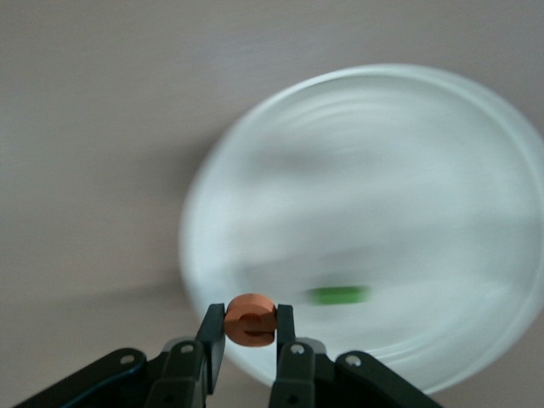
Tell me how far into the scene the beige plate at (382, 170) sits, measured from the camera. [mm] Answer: About 188 millimeters
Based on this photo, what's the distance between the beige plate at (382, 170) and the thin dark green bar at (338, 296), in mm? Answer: About 81 millimeters
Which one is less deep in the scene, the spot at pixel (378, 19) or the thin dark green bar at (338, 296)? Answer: The spot at pixel (378, 19)
